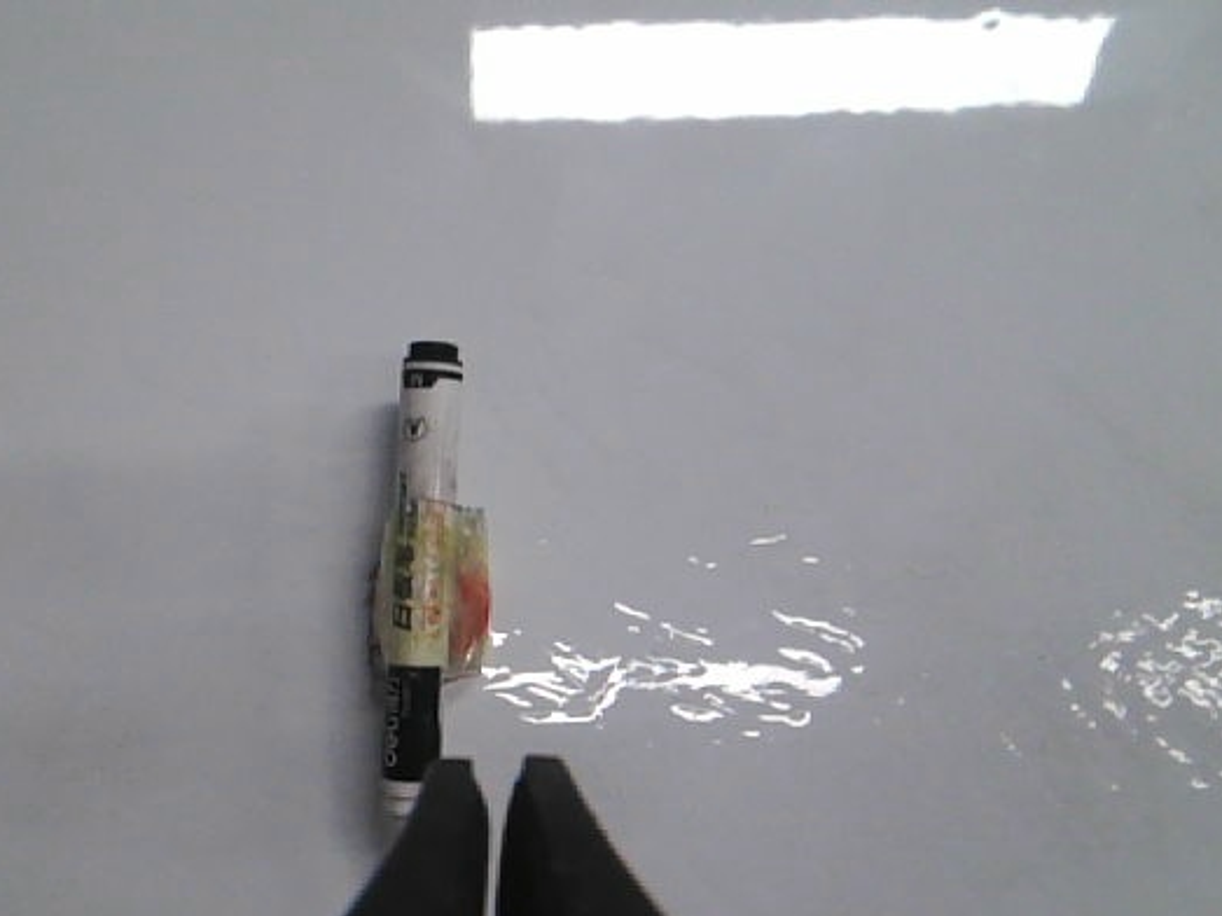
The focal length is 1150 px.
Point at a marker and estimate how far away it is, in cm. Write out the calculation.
Position in the image: (426, 491)
Edges: (391, 578), (452, 581)
Apparent size = sqrt((452 - 391)^2 + (581 - 578)^2) = 61 px
Actual size: about 1.5 cm
Depth = focal length * actual size / apparent size = 1150 * 1.5 / 61 = 28.3 cm
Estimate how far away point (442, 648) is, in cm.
27.8
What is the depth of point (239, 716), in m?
0.295
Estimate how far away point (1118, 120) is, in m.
0.328
